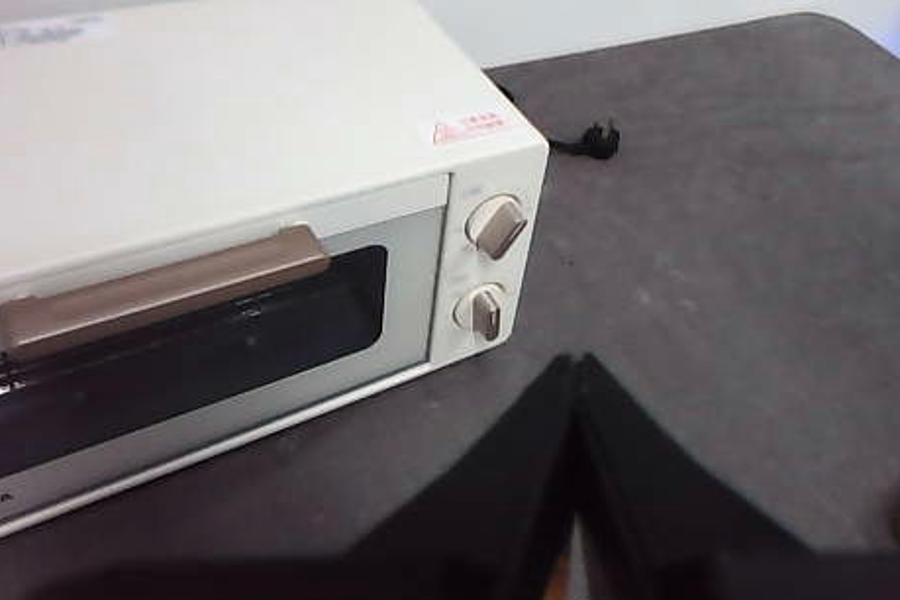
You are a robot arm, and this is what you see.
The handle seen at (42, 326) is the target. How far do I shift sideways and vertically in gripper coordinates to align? Go 22.0 cm left and 10.5 cm down.
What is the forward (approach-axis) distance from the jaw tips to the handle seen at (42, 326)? 22.3 cm forward.
